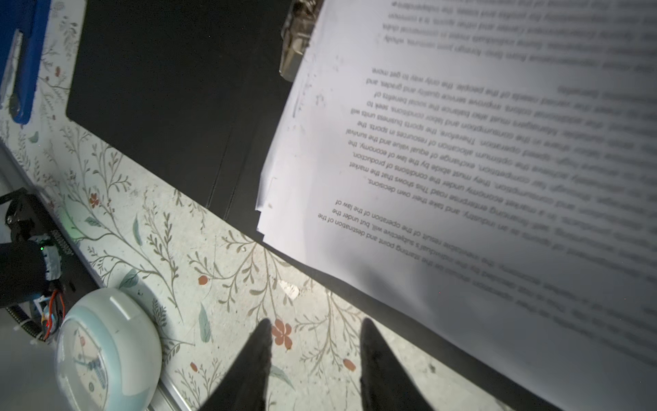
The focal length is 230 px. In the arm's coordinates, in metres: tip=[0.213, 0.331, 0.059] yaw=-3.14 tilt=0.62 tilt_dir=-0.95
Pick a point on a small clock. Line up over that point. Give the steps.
Small clock: at (108, 343)
Spot straight below the gripper: (345, 291)
Error right in the picture ≈ -0.179 m
Error up in the picture ≈ -0.051 m
Picture right, in the arm's axes = (cos(yaw), sin(yaw)) = (cos(-3.14), sin(-3.14)) = (-1.000, -0.002)
Picture up, in the arm's axes = (-sin(yaw), cos(yaw)) = (0.002, -1.000)
Move = error right × picture right + error up × picture up = -0.179 × (-1.000, -0.002) + (-0.051) × (0.002, -1.000) = (0.179, 0.051) m
Goal = tip + move = (0.213, 0.331) + (0.179, 0.051) = (0.392, 0.382) m
Length of the move = √(0.179² + 0.051²) = 0.186 m
Lined up already (within 0.02 m)? 0.186 ≥ 0.02, so no
